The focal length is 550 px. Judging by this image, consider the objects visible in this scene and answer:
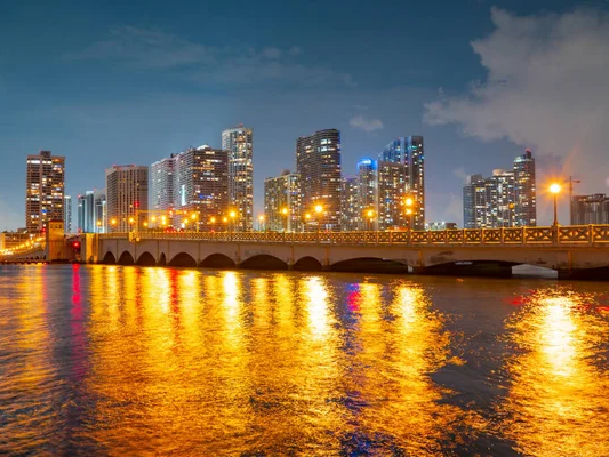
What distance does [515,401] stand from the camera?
1036cm

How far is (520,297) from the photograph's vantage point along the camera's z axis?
31387 millimetres

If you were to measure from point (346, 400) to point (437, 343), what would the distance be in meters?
7.03

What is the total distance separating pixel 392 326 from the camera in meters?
20.3

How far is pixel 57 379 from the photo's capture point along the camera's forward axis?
12.5m

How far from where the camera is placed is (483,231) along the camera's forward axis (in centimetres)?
4523

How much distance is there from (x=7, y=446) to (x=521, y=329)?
53.9ft

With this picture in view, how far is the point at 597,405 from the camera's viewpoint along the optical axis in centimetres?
1013

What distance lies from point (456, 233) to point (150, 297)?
2733 cm

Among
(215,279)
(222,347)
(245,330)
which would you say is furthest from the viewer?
(215,279)

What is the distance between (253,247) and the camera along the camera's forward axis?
71492 mm

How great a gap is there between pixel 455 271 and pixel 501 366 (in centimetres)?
4432

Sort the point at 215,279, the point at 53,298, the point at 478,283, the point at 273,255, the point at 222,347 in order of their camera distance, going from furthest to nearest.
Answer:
the point at 273,255
the point at 215,279
the point at 478,283
the point at 53,298
the point at 222,347

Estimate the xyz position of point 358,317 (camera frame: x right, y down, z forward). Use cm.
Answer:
(226, 373, 2299)

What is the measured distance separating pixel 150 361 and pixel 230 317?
366 inches

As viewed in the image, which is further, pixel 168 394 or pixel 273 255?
pixel 273 255

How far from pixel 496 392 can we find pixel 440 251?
3904 cm

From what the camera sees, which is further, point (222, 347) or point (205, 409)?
point (222, 347)

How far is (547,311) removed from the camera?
24417mm

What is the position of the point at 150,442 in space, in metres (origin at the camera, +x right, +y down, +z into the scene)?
(-2.36, 3.28, 8.36)

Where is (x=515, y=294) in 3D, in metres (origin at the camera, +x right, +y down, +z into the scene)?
(13.05, 4.06, 33.76)

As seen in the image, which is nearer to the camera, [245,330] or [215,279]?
[245,330]

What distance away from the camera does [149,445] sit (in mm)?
8255
